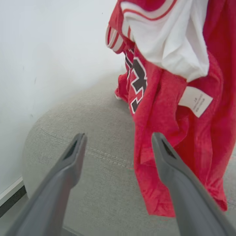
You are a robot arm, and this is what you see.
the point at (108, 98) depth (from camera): 39 centimeters
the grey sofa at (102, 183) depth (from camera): 26 centimeters
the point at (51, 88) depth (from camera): 52 centimeters
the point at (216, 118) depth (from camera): 18 centimeters
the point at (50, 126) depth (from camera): 32 centimeters
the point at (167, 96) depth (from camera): 18 centimeters
